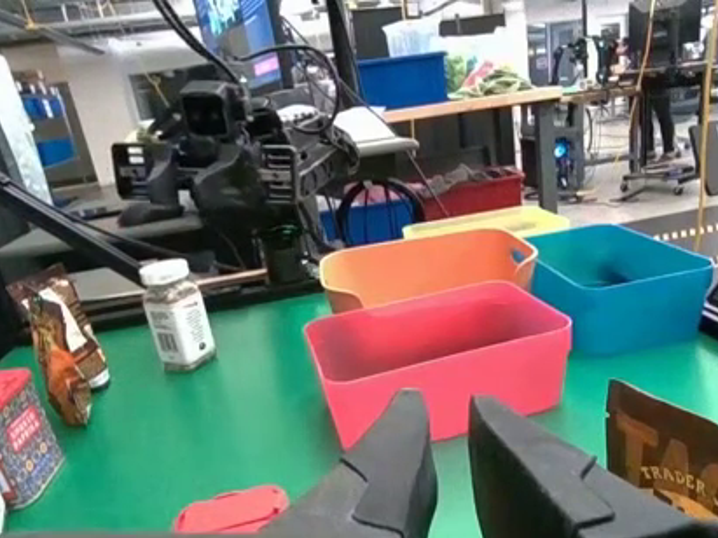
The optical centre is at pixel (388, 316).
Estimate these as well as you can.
where is the brown taco mix packet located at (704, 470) relative to the camera? answer as x, y, z in centimetres, using x right, y down, z forward.
(10.5, 5.2, 19.0)
